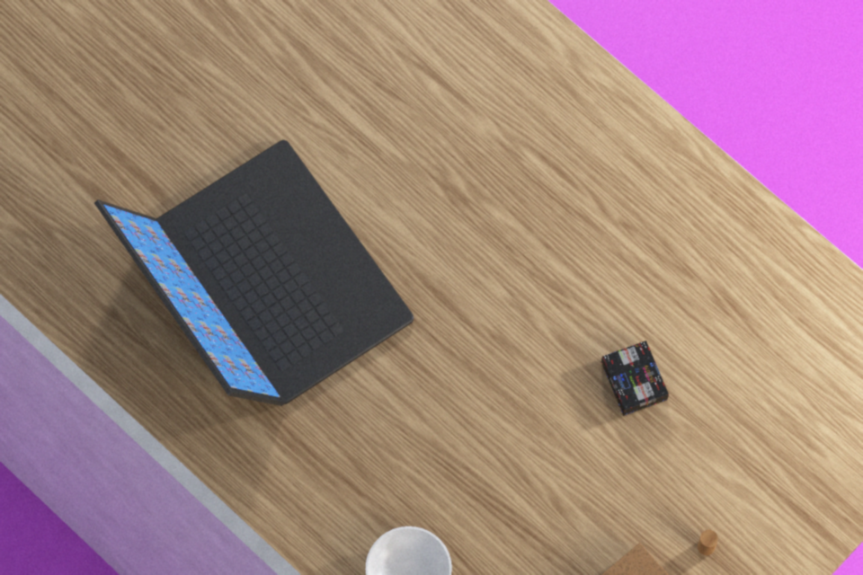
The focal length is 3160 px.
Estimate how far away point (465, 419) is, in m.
4.612
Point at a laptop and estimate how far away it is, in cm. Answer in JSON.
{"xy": [264, 278], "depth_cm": 466.9}
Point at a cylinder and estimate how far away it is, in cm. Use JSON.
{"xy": [707, 542], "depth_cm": 450.4}
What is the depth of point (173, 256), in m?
4.635
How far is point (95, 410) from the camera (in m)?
4.088
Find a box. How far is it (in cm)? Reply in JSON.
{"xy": [635, 377], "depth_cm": 460.4}
